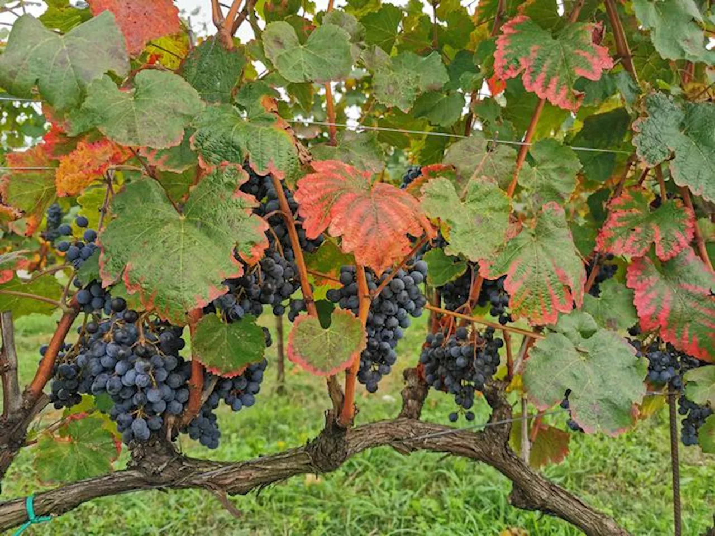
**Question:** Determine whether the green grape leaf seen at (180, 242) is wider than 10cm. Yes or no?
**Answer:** Yes

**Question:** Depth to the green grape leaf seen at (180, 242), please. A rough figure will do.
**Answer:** It's roughly 92cm from the lens.

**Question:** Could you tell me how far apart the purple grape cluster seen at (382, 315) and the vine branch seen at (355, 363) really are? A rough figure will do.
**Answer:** Close to 6cm.

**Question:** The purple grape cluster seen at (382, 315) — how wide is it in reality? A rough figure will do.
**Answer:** Probably around 10cm.

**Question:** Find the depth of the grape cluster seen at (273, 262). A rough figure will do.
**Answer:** Looks like 104cm.

